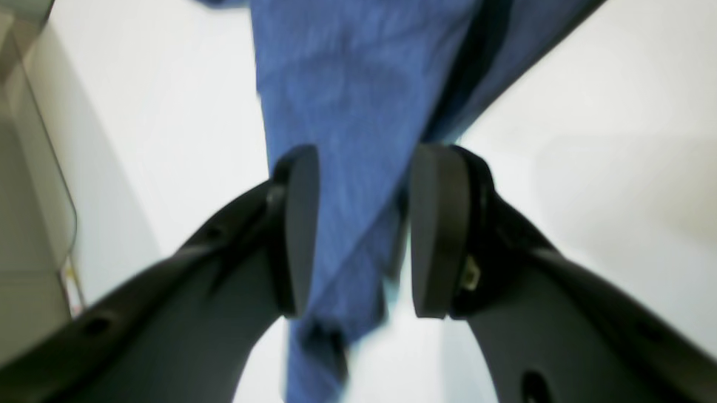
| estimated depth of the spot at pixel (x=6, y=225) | 44 centimetres |
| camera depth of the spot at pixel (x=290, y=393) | 21 centimetres |
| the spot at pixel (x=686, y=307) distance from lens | 12 centimetres |
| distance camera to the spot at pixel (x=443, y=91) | 17 centimetres |
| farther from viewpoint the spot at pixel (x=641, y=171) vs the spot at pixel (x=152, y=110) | The spot at pixel (x=152, y=110) |
